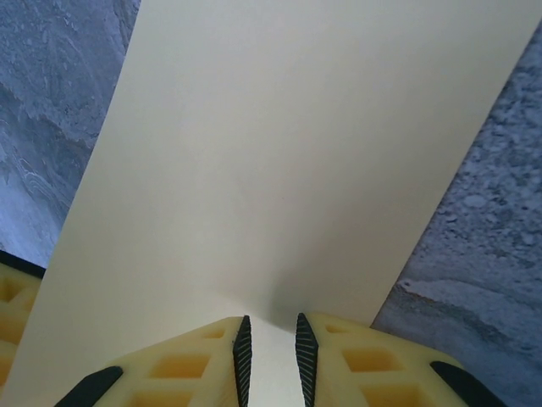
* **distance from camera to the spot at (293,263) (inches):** 3.6
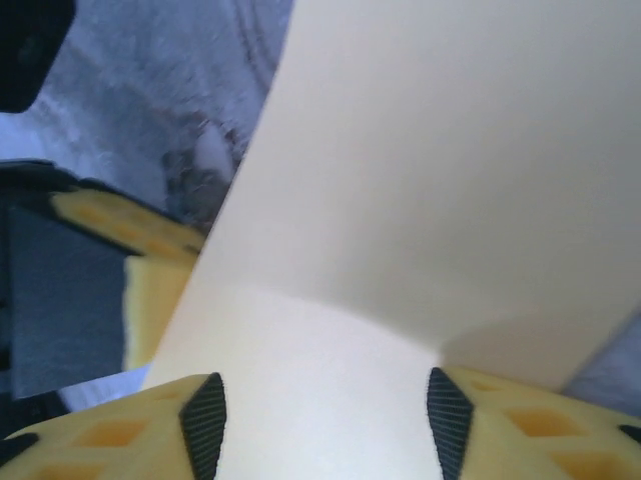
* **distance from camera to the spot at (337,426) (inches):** 4.8
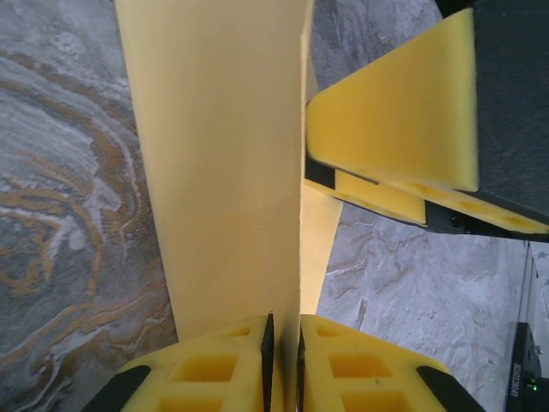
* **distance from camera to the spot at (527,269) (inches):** 19.8
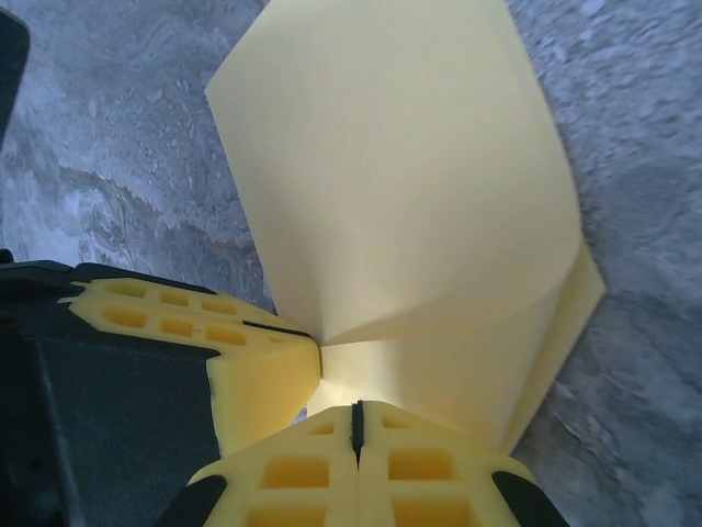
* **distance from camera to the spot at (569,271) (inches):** 3.0
